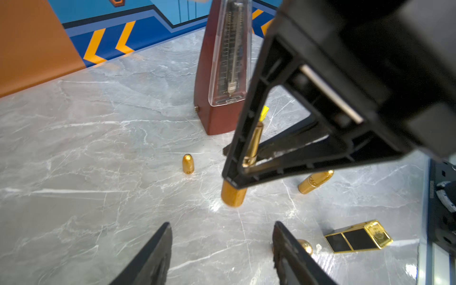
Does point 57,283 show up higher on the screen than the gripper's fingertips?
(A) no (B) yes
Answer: A
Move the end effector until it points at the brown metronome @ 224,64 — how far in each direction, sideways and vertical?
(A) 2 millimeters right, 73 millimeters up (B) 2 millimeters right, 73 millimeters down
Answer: A
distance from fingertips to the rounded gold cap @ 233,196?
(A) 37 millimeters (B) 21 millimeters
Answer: B
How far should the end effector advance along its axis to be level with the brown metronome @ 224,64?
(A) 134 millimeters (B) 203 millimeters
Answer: B
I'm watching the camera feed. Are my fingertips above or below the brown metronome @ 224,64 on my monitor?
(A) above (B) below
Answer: B
